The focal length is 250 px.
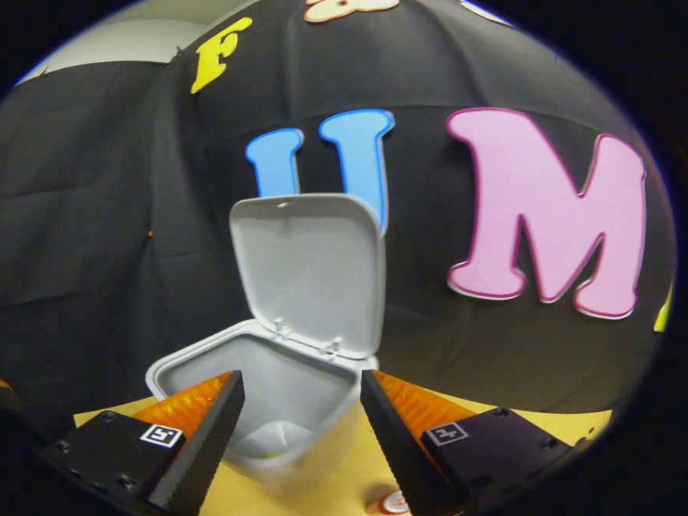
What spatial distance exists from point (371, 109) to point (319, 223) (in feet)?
0.90

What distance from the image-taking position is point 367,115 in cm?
34.5

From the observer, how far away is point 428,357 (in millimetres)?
444

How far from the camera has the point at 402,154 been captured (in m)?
0.34

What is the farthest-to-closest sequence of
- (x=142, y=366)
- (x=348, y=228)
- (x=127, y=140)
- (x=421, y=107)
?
(x=142, y=366)
(x=127, y=140)
(x=421, y=107)
(x=348, y=228)

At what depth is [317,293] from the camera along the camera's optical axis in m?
0.27

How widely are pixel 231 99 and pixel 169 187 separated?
1.099ft

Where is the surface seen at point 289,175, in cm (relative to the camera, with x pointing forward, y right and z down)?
(44.8, -9.9, -18.2)

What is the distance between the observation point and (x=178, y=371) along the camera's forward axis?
0.22 metres

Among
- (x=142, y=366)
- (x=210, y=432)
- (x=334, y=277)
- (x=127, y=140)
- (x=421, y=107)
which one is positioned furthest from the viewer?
(x=142, y=366)

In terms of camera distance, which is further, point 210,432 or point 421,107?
point 421,107

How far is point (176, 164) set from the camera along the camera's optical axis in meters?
0.54

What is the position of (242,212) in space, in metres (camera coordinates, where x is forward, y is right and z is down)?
(0.262, -0.114, -0.061)

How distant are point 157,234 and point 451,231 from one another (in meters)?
0.76

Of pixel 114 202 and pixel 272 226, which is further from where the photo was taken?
pixel 114 202

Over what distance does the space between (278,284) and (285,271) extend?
27 millimetres

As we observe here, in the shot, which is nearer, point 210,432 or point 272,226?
point 210,432

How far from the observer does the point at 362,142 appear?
1.205 ft

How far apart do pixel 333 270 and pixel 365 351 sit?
4.32 inches

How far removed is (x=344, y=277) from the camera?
24.2 cm

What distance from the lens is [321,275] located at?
0.26 m

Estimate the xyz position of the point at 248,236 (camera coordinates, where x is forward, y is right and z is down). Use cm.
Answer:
(27.6, -11.1, -3.0)

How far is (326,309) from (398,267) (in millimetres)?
190
